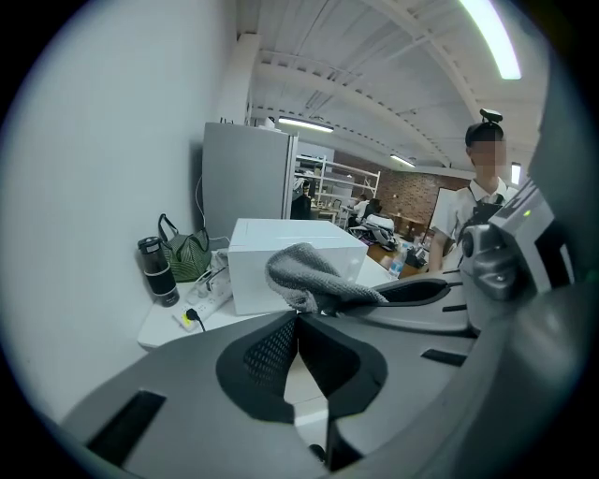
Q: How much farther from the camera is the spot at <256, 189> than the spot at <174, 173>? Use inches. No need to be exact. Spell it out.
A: twelve inches
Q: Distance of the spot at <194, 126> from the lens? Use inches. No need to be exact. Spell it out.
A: twenty-four inches
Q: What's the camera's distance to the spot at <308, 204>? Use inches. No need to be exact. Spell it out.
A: seventy-seven inches
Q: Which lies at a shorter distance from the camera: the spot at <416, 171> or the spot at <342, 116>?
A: the spot at <342, 116>
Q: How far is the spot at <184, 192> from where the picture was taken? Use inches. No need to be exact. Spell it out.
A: twenty-six inches
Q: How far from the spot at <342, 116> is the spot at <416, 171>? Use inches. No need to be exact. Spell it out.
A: one hundred twenty-five inches
